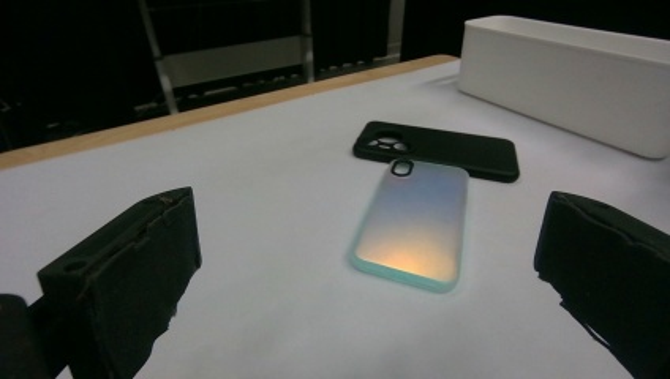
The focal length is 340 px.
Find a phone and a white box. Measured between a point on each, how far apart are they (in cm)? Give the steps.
Phone: pixel (408, 243), depth ~ 24.8 cm
White box: pixel (577, 76), depth ~ 37.4 cm
Difference across the image ~ 26.9 cm
Depth difference = 37.4 - 24.8 = 12.6 cm
Total distance = sqrt(difference across the image**2 + depth difference**2) = sqrt(26.9**2 + 12.6**2) = 29.7 cm
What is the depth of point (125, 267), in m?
0.061
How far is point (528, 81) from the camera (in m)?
0.419
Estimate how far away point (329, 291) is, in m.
0.225
